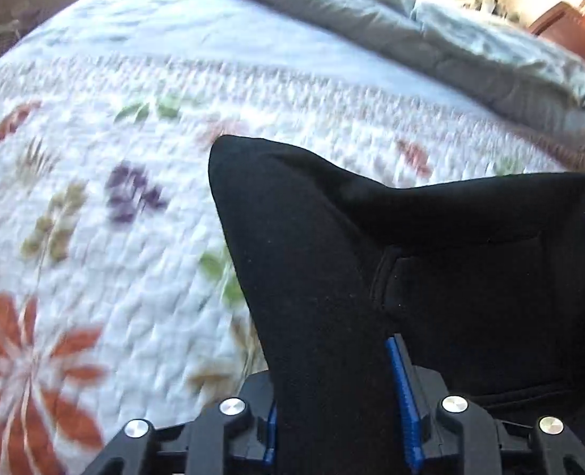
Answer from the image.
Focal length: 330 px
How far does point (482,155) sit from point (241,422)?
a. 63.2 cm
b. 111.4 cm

a. 63.2 cm

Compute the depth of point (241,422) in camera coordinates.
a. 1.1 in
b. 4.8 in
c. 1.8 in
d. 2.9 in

d. 2.9 in

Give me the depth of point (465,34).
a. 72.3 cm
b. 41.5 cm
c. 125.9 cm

a. 72.3 cm

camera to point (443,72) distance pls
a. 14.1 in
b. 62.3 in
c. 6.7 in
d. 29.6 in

d. 29.6 in

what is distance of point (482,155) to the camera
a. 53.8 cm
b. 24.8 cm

a. 53.8 cm

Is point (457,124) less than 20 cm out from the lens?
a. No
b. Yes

a. No

